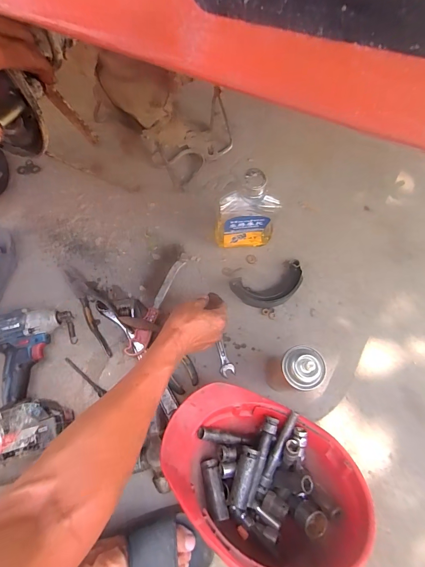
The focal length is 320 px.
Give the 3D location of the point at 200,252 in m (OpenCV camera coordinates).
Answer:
(-0.025, -0.064, 0.679)

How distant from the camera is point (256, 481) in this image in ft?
1.591

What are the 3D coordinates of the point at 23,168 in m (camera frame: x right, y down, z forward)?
(-0.426, -0.259, 0.731)

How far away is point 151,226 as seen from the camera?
0.693m

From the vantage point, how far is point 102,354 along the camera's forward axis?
1.996ft

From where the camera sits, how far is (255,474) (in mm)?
484

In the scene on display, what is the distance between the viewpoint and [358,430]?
1.852ft

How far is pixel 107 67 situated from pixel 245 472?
26.08 inches

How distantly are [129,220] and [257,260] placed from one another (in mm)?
285

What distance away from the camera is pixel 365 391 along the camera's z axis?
1.923 feet

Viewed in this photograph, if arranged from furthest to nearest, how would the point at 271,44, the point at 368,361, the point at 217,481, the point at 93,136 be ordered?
the point at 368,361 > the point at 217,481 > the point at 93,136 > the point at 271,44

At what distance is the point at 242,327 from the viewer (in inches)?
24.77

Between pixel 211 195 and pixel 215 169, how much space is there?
63 mm

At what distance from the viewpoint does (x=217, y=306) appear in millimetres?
543

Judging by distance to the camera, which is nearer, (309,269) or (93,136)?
(93,136)

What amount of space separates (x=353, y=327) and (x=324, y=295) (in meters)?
0.079

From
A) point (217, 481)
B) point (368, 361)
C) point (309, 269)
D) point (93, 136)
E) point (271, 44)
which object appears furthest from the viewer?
point (309, 269)

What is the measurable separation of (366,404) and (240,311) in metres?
0.278

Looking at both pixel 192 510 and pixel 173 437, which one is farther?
pixel 173 437

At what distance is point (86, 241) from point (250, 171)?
1.269 ft

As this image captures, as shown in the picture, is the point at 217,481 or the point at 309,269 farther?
the point at 309,269

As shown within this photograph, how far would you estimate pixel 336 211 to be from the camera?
703mm

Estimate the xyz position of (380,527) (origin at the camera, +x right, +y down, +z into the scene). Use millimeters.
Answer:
(270, 391, 522)
